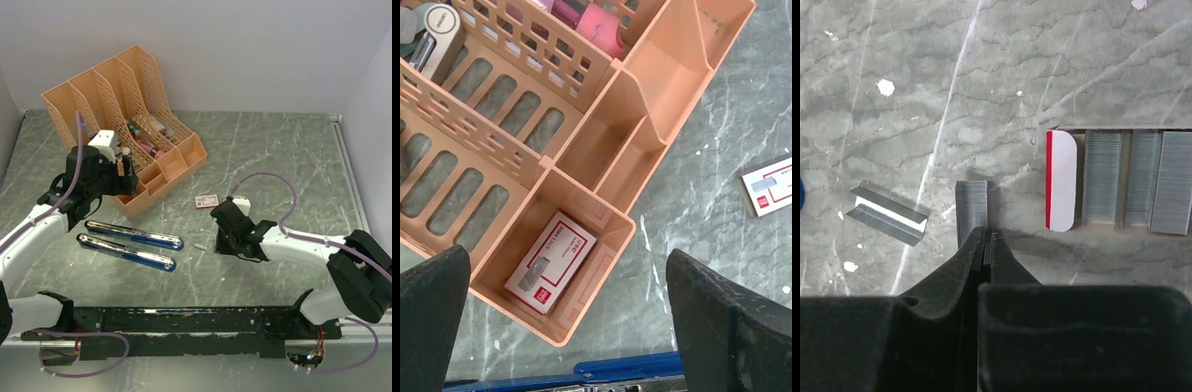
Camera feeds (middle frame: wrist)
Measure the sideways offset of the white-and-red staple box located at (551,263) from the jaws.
My estimate is 1.7 centimetres to the left.
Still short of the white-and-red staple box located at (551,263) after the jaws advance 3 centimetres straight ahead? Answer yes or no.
Yes
